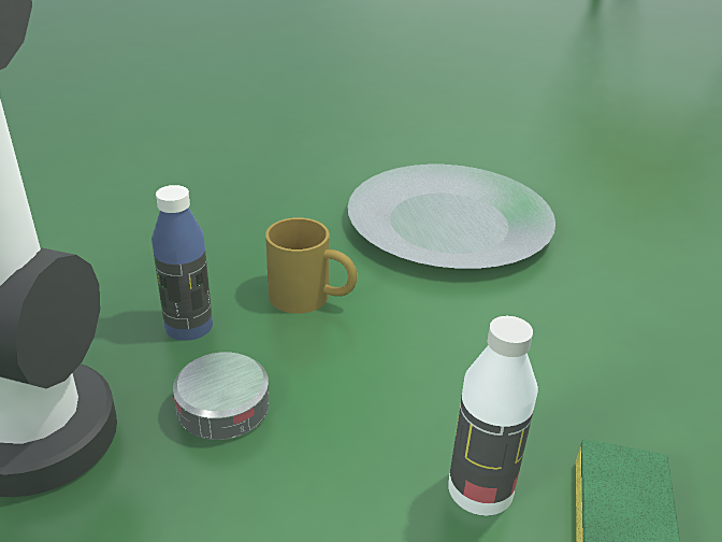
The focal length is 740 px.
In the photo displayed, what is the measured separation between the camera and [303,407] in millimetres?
689

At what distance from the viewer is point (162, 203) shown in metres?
0.682

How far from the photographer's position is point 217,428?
63.8 cm

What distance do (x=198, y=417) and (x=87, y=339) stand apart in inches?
4.53

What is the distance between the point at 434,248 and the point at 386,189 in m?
0.145

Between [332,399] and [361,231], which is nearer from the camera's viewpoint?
[332,399]

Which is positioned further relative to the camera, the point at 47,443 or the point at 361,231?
the point at 361,231

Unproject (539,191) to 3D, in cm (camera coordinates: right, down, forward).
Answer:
(25.2, -11.1, 105.2)

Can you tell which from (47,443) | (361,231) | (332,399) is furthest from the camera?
(361,231)

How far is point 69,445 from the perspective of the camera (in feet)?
1.951

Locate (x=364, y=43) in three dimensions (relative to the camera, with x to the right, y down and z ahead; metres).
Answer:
(0.008, -0.483, 1.577)

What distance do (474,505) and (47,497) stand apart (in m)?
0.344

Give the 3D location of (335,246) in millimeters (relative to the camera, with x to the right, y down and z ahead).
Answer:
(-31, -30, 917)

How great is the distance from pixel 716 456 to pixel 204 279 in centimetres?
49.9

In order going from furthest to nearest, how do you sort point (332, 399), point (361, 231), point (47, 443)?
point (361, 231)
point (332, 399)
point (47, 443)

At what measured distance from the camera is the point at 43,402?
1.920 ft

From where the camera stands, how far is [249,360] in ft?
2.252

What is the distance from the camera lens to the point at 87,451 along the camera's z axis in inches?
23.84

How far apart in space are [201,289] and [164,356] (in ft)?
0.251

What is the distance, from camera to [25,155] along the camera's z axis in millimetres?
1095

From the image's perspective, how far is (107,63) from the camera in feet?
4.684

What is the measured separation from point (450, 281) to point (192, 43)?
3.125ft
